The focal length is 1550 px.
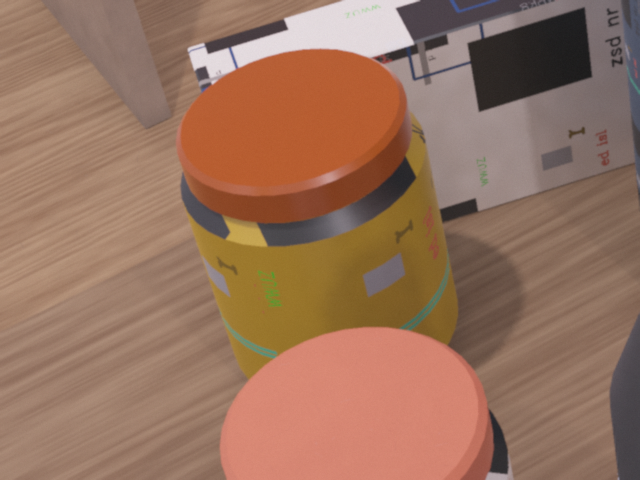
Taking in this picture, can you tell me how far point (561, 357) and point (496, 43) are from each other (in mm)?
113

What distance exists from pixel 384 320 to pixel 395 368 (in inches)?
4.67

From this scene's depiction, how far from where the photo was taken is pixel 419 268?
0.51 m

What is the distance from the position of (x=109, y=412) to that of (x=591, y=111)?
21.0cm

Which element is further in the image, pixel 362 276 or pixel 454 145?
pixel 454 145

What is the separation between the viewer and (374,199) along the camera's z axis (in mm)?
482

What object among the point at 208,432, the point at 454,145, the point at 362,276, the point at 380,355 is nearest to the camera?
the point at 380,355

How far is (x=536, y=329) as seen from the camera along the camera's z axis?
1.781 ft

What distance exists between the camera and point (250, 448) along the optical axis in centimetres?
37.7

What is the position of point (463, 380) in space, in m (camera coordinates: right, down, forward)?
(0.035, 0.035, 0.380)

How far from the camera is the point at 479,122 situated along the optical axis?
1.866 feet

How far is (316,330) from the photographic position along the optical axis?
0.50 m

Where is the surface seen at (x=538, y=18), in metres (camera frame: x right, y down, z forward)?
(0.077, -0.078, 0.547)

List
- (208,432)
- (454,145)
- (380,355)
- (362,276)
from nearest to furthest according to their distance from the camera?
1. (380,355)
2. (362,276)
3. (208,432)
4. (454,145)

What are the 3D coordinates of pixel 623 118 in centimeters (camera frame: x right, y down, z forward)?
(11.5, -4.6, 58.3)

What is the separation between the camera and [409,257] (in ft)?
1.64

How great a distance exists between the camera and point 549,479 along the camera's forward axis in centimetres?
49.2

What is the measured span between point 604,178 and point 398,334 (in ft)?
0.73

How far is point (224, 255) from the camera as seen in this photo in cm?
49.4

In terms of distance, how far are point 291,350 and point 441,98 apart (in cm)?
18.4

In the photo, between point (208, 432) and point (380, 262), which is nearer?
point (380, 262)

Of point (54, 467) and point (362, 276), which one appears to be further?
point (54, 467)

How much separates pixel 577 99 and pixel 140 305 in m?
0.18
